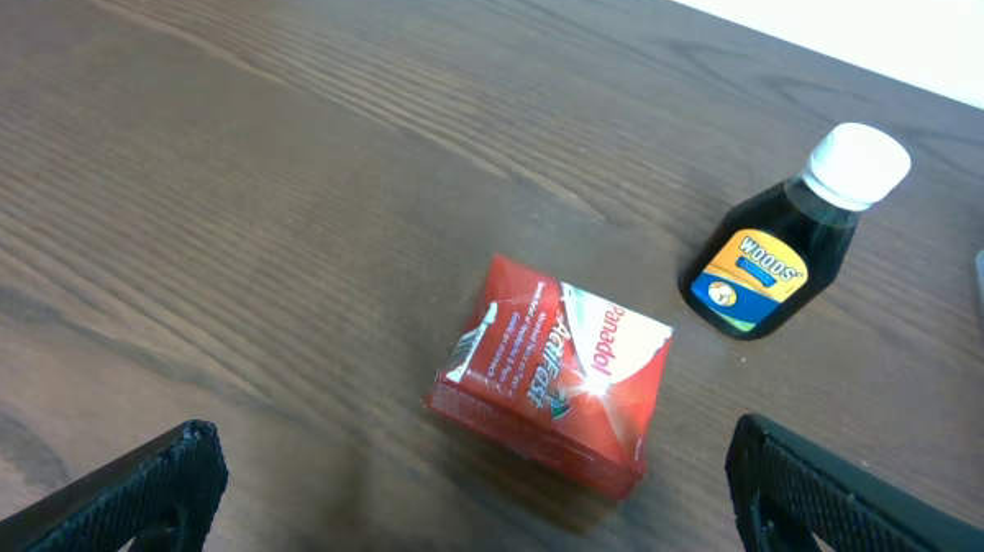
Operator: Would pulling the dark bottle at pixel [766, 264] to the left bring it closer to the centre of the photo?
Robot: yes
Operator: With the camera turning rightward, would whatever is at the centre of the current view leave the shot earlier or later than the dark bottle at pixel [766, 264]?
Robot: earlier
